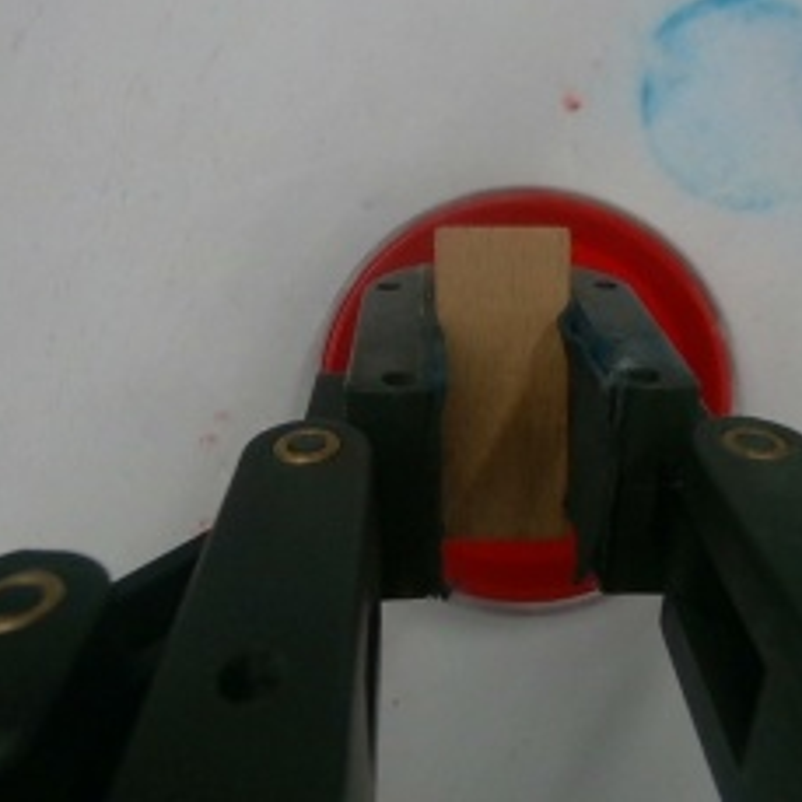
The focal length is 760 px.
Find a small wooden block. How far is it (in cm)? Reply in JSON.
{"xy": [499, 264], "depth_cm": 9.3}
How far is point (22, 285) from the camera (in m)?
0.169
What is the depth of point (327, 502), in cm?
6.5
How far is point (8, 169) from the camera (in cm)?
17.4
